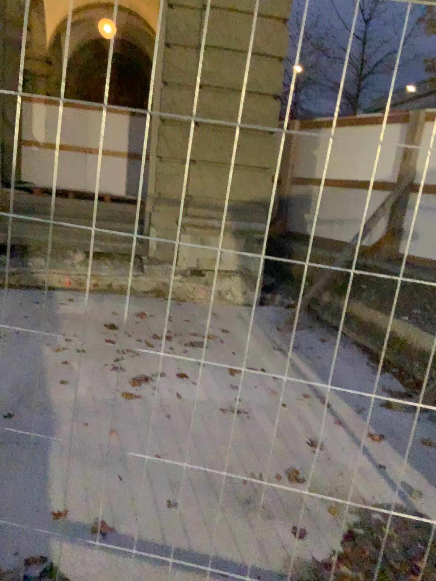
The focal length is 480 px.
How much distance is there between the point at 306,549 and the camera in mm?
2207

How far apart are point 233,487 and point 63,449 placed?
1.00m

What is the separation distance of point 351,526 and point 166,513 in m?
0.93

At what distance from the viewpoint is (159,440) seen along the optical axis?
2.96 metres

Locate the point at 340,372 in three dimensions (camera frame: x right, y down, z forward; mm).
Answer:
(1271, 908, 4949)

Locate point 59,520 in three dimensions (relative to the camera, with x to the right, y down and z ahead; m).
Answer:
(-0.72, 1.07, 2.19)

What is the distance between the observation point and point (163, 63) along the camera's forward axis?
1.11 meters

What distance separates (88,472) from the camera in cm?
258

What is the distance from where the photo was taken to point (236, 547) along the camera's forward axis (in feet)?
7.13

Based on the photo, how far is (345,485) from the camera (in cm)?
276

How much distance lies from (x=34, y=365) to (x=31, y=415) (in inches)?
35.2

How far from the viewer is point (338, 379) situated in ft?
15.8

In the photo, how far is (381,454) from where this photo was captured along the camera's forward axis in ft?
10.5

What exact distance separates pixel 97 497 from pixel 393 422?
2.37 metres

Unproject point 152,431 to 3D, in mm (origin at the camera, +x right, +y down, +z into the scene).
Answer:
(-414, 937, 3059)

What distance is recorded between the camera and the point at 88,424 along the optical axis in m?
3.07
